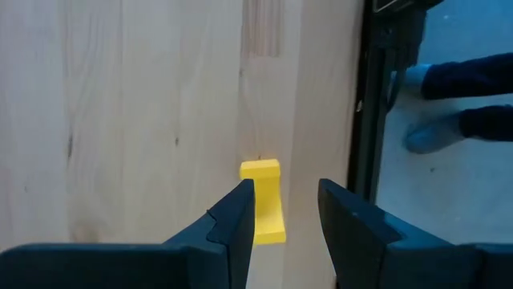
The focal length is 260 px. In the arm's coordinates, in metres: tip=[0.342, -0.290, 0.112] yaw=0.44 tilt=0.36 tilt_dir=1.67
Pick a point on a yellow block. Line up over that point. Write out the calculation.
Yellow block: at (264, 181)
Going straight down, the gripper lands at: (257, 170)
Error right in the image ≈ 0.007 m
Error up in the image ≈ -0.009 m
Image right, in the arm's axes = (cos(yaw), sin(yaw)) = (cos(0.44), sin(0.44)) = (0.905, 0.426)
Image up, in the arm's axes = (-sin(yaw), cos(yaw)) = (-0.426, 0.905)
Move = error right · image right + error up · image up = 0.007 · (0.905, 0.426) + (-0.009) · (-0.426, 0.905) = (0.010, -0.005) m
Target = tip + move = (0.342, -0.290) + (0.010, -0.005) = (0.352, -0.295) m
Distance to move = √(0.010² + (-0.005)²) = 0.011 m
Already lined up (within 0.02 m)? 0.011 < 0.02, so yes
